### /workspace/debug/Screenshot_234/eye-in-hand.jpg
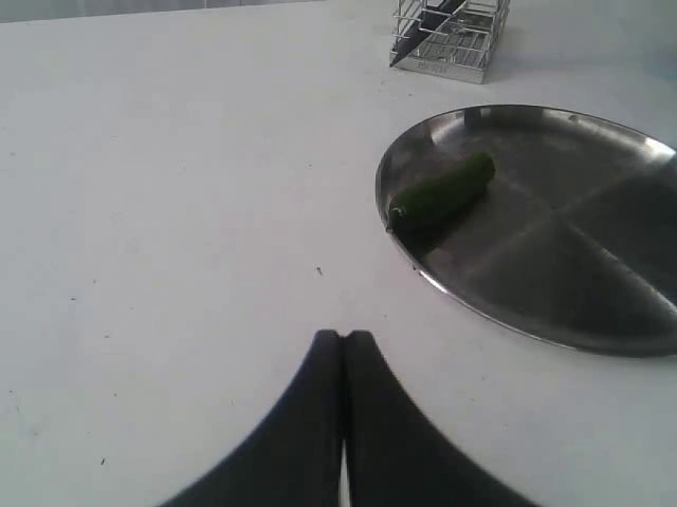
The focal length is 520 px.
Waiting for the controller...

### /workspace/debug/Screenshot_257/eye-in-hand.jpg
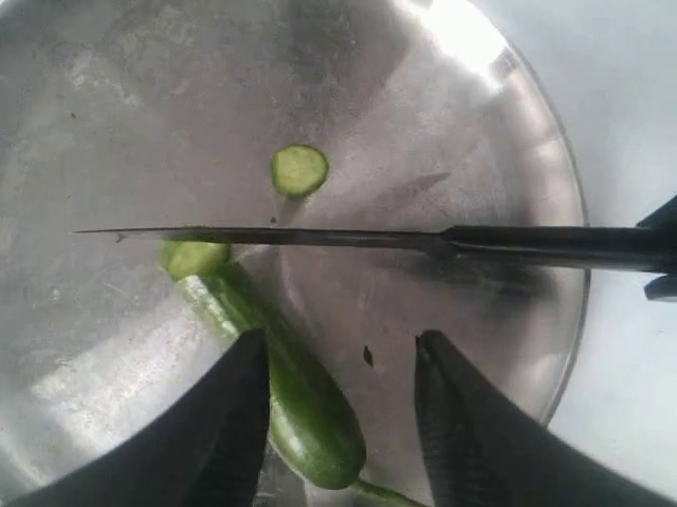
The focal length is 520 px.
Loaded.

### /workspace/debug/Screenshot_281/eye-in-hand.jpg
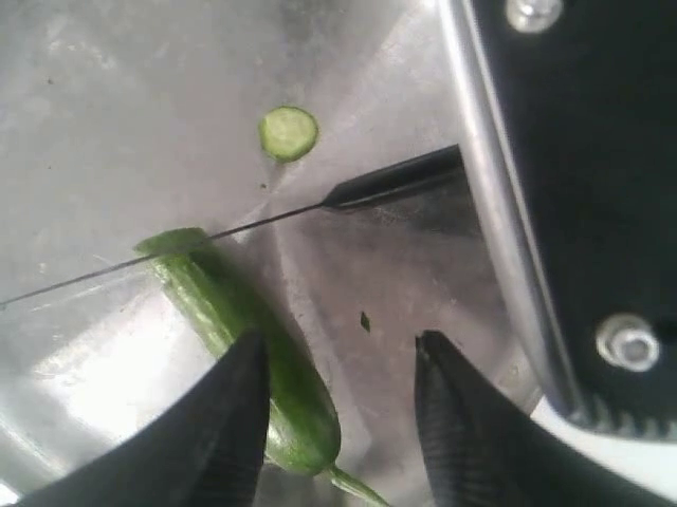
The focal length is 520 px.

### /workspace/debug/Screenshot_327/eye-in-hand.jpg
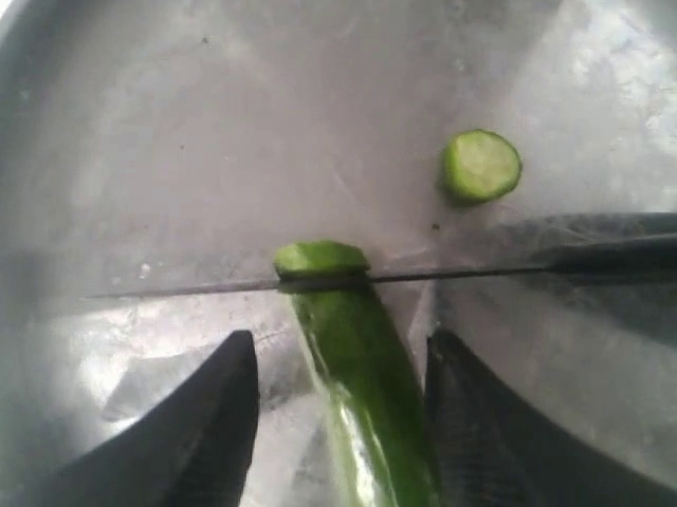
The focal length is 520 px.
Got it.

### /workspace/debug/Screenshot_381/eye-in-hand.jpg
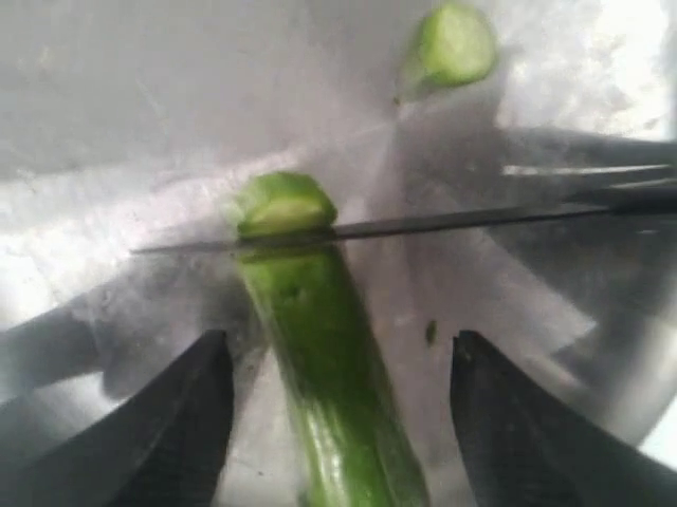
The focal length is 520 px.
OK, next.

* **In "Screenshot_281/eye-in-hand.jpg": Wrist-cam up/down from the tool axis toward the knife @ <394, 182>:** Up
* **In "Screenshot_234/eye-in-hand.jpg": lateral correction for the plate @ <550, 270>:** 13.1 centimeters to the right
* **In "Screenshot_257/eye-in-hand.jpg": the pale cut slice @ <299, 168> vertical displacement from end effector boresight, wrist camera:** 2.1 centimeters up
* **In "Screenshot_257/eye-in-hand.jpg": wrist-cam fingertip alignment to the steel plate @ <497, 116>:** 6.9 centimeters to the right; 3.8 centimeters up
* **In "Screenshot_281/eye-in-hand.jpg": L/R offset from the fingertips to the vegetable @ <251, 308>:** 3.2 centimeters to the left
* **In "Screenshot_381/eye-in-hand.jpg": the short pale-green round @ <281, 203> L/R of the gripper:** Left
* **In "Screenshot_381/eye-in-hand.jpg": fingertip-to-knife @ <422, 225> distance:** 5.3 centimeters
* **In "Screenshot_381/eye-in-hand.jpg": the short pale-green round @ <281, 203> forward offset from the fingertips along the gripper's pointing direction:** 2.6 centimeters
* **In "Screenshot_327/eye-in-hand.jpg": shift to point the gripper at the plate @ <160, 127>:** 5.2 centimeters to the left; 4.7 centimeters up
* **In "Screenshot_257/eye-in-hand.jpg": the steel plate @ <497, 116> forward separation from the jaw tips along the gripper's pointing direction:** 13.2 centimeters
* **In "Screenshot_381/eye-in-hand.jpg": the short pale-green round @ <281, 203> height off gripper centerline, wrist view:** 3.2 centimeters up
